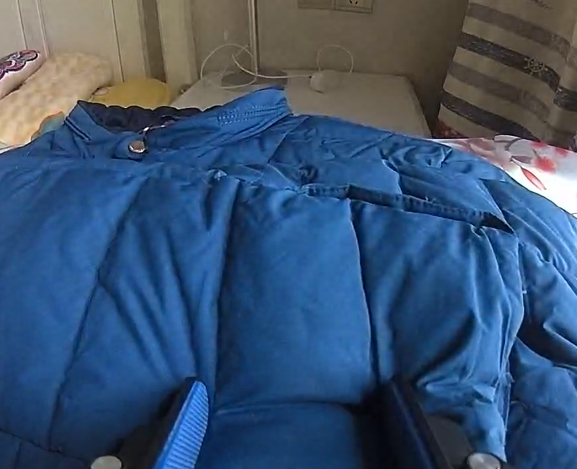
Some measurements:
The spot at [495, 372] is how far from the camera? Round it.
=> 4 inches.
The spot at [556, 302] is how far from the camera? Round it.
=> 5 inches.
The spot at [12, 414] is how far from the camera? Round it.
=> 4 inches.
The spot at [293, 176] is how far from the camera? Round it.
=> 8 inches.
